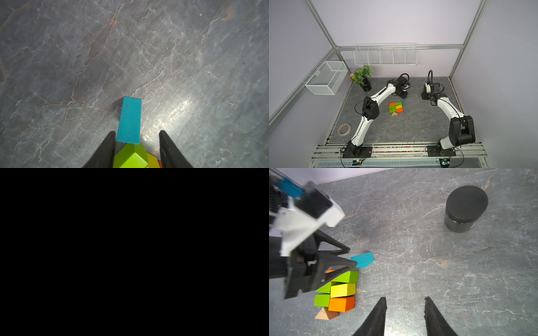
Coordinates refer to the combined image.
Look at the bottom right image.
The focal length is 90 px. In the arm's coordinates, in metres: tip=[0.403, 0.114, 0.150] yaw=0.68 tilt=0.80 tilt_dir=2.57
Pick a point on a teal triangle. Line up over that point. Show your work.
Teal triangle: at (363, 259)
Where the gripper would land: (422, 290)
Offset right in the picture ~ -0.127 m
Offset up in the picture ~ 0.063 m
Picture right, in the arm's axes = (cos(yaw), sin(yaw)) = (cos(0.68), sin(0.68)) = (0.778, 0.629)
Picture up, in the arm's axes = (-sin(yaw), cos(yaw)) = (-0.629, 0.778)
Move = offset right * picture right + offset up * picture up = -0.127 * (0.778, 0.629) + 0.063 * (-0.629, 0.778) = (-0.138, -0.031) m
Goal = tip + move = (0.403, 0.114) + (-0.138, -0.031) = (0.265, 0.083) m
Distance to move = sqrt((-0.138)**2 + (-0.031)**2) = 0.141 m
Lined up already (within 0.02 m)? 0.141 >= 0.02, so no
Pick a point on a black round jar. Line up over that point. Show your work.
Black round jar: at (465, 208)
Where the gripper would land: (422, 290)
Offset right in the picture ~ 0.094 m
Offset up in the picture ~ 0.141 m
Picture right, in the arm's axes = (cos(yaw), sin(yaw)) = (cos(0.68), sin(0.68)) = (0.778, 0.629)
Picture up, in the arm's axes = (-sin(yaw), cos(yaw)) = (-0.629, 0.778)
Move = offset right * picture right + offset up * picture up = 0.094 * (0.778, 0.629) + 0.141 * (-0.629, 0.778) = (-0.016, 0.169) m
Goal = tip + move = (0.403, 0.114) + (-0.016, 0.169) = (0.387, 0.283) m
Distance to move = sqrt((-0.016)**2 + 0.169**2) = 0.170 m
Lined up already (within 0.02 m)? 0.170 >= 0.02, so no
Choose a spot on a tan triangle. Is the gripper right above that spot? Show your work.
Tan triangle: at (326, 314)
Where the gripper would land: (422, 290)
Offset right in the picture ~ -0.253 m
Offset up in the picture ~ -0.064 m
Picture right, in the arm's axes = (cos(yaw), sin(yaw)) = (cos(0.68), sin(0.68)) = (0.778, 0.629)
Picture up, in the arm's axes = (-sin(yaw), cos(yaw)) = (-0.629, 0.778)
Move = offset right * picture right + offset up * picture up = -0.253 * (0.778, 0.629) + (-0.064) * (-0.629, 0.778) = (-0.157, -0.209) m
Goal = tip + move = (0.403, 0.114) + (-0.157, -0.209) = (0.246, -0.095) m
Distance to move = sqrt((-0.157)**2 + (-0.209)**2) = 0.261 m
Lined up (within 0.02 m)? 0.261 >= 0.02, so no
